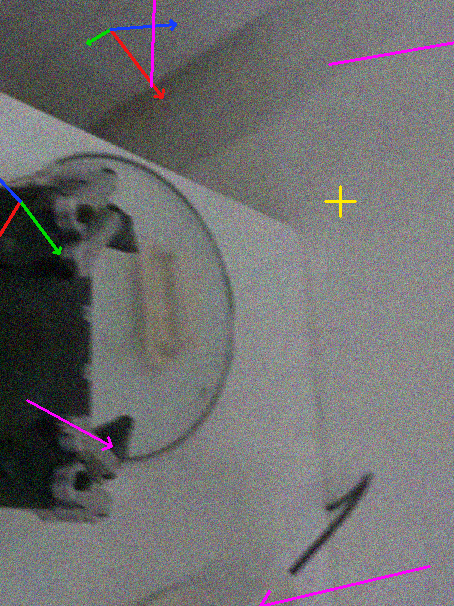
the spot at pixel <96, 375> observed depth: 334 mm.
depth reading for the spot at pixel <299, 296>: 643 mm.
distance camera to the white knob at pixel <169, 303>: 343 mm.
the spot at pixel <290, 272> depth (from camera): 631 mm.
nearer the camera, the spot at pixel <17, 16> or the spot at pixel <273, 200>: The spot at pixel <17, 16>.
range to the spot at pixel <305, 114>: 686 mm.
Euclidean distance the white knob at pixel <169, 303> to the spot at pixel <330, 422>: 409 mm.
